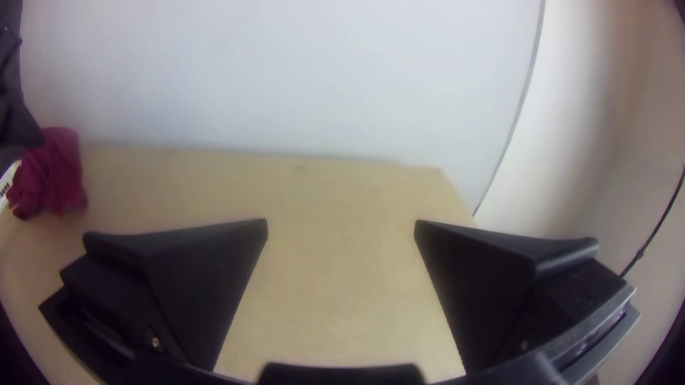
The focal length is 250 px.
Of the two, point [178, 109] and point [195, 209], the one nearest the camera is point [195, 209].
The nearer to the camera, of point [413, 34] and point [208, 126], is point [413, 34].
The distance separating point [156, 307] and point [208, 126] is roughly 631mm.
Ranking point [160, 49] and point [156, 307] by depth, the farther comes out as point [160, 49].
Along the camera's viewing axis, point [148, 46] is 428mm out.
